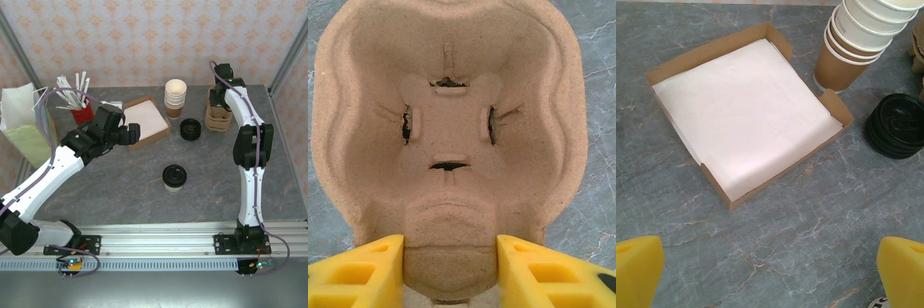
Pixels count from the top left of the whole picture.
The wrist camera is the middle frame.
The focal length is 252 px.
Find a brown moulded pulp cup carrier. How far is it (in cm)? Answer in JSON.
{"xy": [448, 128], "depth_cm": 13.8}
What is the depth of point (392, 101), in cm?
12.3
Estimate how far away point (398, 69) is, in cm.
12.7
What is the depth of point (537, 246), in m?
0.079
